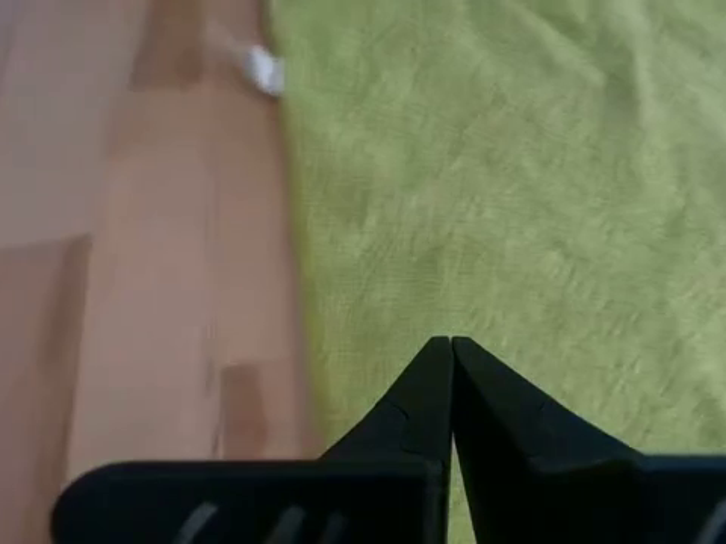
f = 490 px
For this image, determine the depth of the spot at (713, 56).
8.7 in
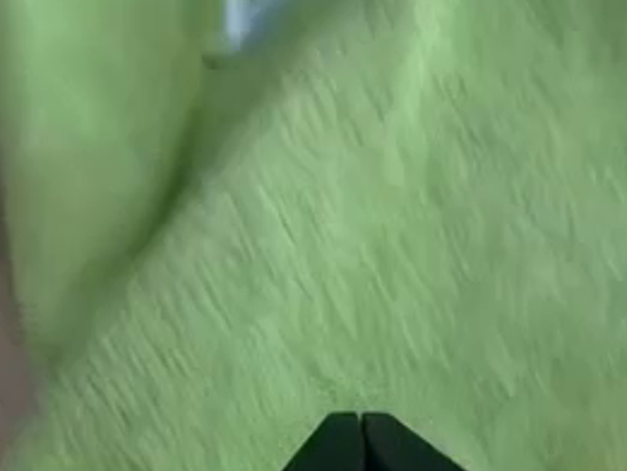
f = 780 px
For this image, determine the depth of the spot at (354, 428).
3.8 in
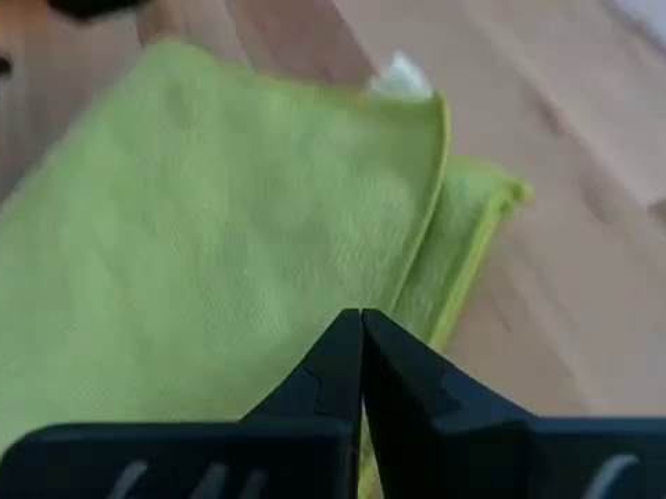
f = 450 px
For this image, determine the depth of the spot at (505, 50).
6.6 in
